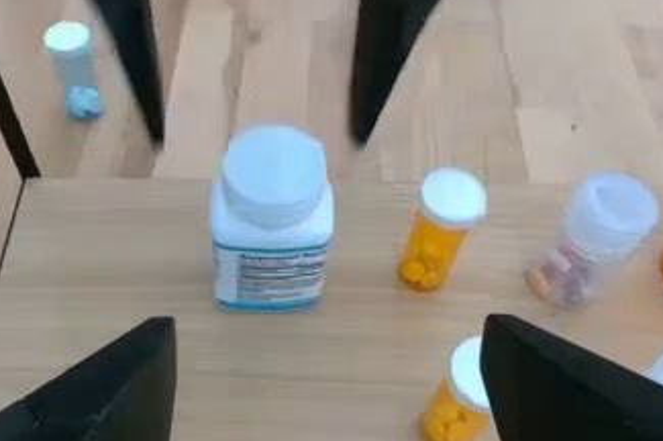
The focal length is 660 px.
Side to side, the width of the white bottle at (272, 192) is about 48 millimeters.
